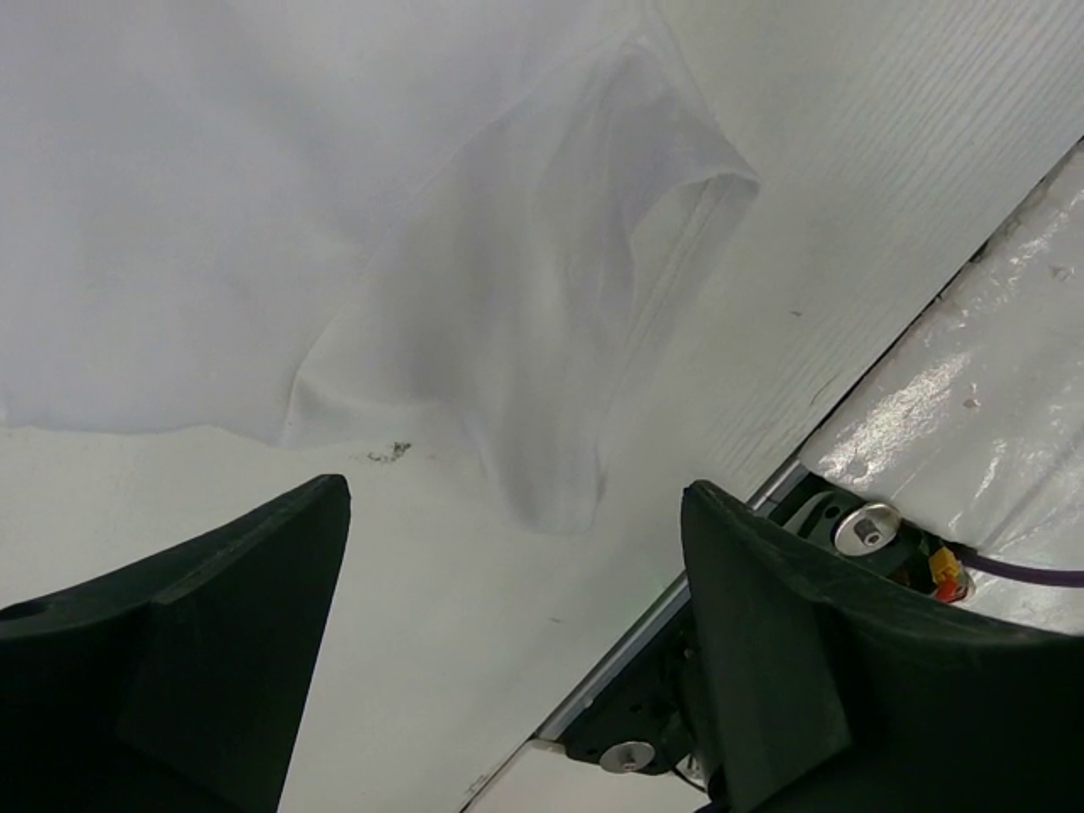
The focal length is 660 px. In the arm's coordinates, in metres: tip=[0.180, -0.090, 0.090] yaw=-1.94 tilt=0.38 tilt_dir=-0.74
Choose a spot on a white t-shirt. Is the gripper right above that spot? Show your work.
White t-shirt: pixel (525, 305)
Spot straight below the gripper: (483, 349)
Gap right in the picture: about 0.014 m
Gap up in the picture: about 0.015 m
Picture right, in the arm's axes = (cos(yaw), sin(yaw)) = (cos(-1.94), sin(-1.94)) = (-0.361, -0.933)
Picture up, in the arm's axes = (-sin(yaw), cos(yaw)) = (0.933, -0.361)
Move = gap right * picture right + gap up * picture up = 0.014 * (-0.361, -0.933) + 0.015 * (0.933, -0.361) = (0.009, -0.018) m
Target = tip + move = (0.180, -0.090) + (0.009, -0.018) = (0.189, -0.108) m
Length of the move = sqrt(0.009^2 + (-0.018)^2) = 0.02012 m
Lined up (within 0.02 m)? 0.02012 >= 0.02, so no
